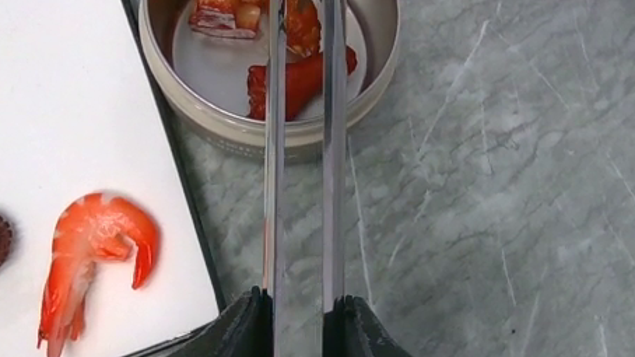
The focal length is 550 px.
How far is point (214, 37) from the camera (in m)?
0.272
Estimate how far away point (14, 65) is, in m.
0.254
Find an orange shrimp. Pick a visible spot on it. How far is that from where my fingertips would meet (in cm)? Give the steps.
Where the fingertips would meet: at (304, 306), depth ≈ 14.9 cm
Orange shrimp: at (94, 230), depth ≈ 24.2 cm
Forward = object depth − fingertip depth = 24.2 − 14.9 = 9.3 cm
Right of the fingertips ≈ -9.7 cm
Down from the fingertips ≈ -2.3 cm
Total distance = √(forward² + right² + down²) = √(9.3² + (-9.7)² + (-2.3)²) = 13.6 cm
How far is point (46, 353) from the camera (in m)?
0.232
